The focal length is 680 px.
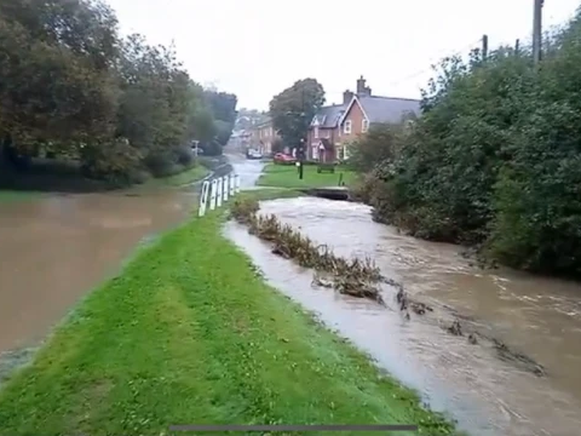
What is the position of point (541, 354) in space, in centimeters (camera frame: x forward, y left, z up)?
(801, -296, -160)

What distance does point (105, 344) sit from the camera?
6729mm

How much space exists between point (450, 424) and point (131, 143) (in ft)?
102

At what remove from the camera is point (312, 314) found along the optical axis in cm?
945

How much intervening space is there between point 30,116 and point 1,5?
4648 millimetres

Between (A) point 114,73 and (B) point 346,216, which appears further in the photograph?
(A) point 114,73

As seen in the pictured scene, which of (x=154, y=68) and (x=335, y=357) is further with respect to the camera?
(x=154, y=68)

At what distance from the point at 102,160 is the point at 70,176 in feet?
12.3

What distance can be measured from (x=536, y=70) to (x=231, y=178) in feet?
70.3

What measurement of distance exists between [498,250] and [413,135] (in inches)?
311

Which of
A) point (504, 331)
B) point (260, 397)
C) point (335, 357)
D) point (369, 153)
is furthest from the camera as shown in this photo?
point (369, 153)

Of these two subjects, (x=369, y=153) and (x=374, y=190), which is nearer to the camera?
(x=374, y=190)

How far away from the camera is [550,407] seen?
20.2 ft

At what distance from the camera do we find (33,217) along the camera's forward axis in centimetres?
2031

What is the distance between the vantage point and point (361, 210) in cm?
2712

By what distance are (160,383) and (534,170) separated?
9483mm

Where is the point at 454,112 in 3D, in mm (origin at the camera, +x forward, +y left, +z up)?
(19234, -4637, 2994)

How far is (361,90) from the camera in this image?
64.4 metres

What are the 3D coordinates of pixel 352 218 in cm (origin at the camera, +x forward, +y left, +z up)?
(2370, -217, -2)

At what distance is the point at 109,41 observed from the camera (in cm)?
3101

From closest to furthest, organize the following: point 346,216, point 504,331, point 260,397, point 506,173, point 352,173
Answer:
1. point 260,397
2. point 504,331
3. point 506,173
4. point 346,216
5. point 352,173

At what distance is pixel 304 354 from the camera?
671 centimetres

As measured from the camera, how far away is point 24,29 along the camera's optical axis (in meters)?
27.7
